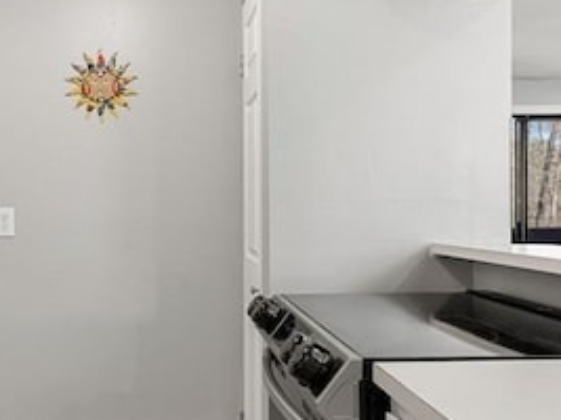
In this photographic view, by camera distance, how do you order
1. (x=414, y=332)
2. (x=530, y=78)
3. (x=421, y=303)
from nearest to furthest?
(x=414, y=332), (x=421, y=303), (x=530, y=78)

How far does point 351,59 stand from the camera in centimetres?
232

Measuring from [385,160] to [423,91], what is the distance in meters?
0.25

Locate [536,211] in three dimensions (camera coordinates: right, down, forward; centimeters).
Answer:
(149, 1, 445)

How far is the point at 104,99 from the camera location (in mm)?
3039

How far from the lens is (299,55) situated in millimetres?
2290

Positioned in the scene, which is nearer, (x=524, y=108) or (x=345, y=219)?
(x=345, y=219)

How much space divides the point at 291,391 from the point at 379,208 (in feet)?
2.87

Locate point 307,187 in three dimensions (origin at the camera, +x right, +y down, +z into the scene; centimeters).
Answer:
(8, -7, 230)

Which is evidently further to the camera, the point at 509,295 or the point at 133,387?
the point at 133,387

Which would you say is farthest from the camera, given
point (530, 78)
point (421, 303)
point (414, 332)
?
point (530, 78)

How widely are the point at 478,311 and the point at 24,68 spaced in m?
2.12

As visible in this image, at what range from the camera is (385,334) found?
62.2 inches

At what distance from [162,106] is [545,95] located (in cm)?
238

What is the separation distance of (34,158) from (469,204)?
1.80m

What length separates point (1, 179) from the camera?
9.76 ft

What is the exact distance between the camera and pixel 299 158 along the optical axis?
2.29m

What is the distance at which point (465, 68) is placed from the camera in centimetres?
236

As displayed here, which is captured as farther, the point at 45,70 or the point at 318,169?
the point at 45,70

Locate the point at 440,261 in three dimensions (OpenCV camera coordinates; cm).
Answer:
(50, 17, 237)

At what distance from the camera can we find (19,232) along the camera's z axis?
299cm

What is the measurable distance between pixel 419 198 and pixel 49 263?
1.62m

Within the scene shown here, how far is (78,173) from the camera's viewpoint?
9.94ft
